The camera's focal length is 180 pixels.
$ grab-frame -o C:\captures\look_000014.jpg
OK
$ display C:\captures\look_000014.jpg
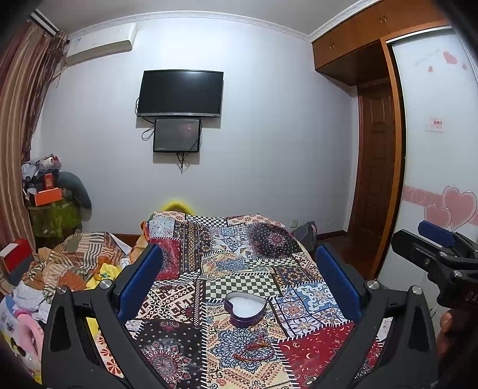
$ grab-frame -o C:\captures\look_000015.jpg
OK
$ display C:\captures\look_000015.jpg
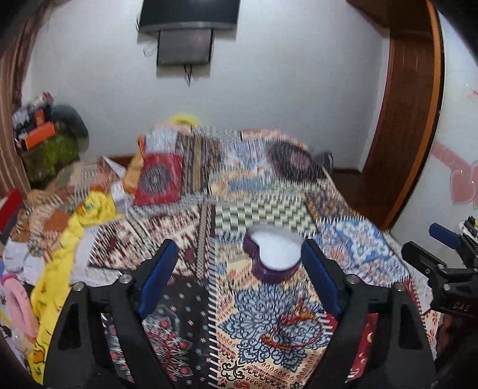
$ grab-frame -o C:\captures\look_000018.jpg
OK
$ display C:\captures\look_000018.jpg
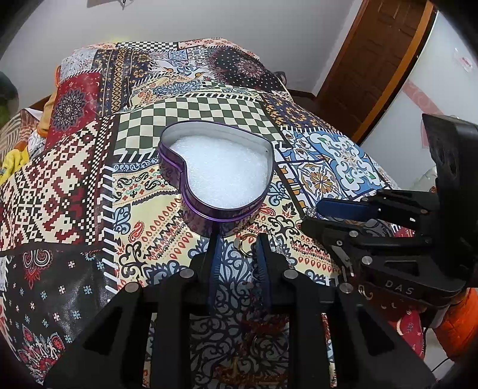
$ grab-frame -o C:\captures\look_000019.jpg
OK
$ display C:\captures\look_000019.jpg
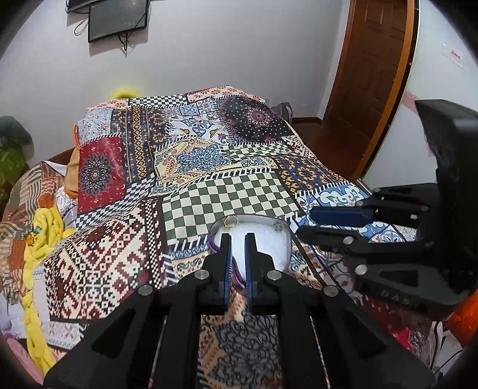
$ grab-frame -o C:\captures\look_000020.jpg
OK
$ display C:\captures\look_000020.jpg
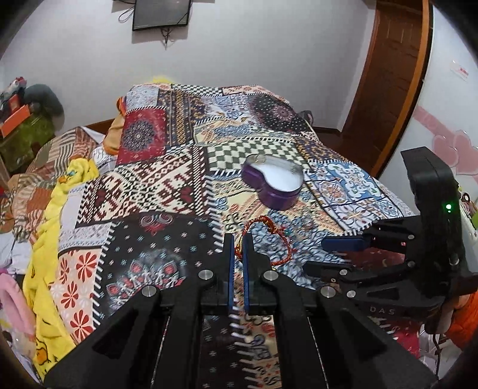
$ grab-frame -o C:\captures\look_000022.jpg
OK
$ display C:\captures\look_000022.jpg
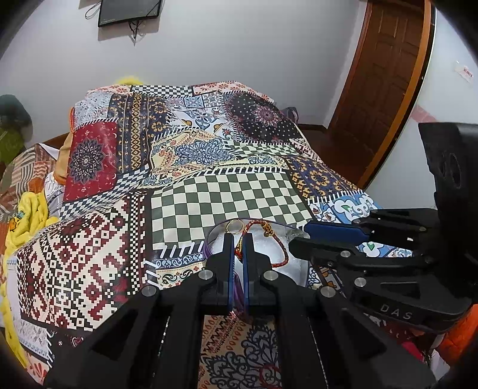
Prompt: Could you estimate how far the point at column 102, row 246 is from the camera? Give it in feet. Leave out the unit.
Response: 0.5

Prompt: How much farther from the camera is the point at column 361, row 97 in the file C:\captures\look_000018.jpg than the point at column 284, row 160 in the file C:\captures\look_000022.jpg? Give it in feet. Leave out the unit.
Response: 3.2

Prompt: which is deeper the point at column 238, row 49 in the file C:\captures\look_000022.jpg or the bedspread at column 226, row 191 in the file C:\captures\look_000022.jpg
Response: point at column 238, row 49 in the file C:\captures\look_000022.jpg

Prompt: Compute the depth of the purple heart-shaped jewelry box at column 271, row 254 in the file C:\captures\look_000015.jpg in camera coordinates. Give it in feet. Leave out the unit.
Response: 0.8

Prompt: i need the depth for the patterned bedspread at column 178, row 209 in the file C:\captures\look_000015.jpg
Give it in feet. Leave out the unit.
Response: 1.2

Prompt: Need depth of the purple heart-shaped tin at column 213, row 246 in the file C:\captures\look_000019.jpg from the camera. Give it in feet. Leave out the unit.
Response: 0.6

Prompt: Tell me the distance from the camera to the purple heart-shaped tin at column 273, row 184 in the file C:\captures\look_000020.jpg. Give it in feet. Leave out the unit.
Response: 0.9

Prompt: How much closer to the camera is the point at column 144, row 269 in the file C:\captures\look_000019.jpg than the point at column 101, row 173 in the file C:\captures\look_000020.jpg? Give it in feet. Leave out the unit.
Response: 0.8

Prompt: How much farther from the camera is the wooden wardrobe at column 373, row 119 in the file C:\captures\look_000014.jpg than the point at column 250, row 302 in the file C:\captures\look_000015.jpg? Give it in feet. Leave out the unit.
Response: 4.6

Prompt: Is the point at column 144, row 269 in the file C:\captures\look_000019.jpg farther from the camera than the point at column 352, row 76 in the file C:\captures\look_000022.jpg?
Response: nope

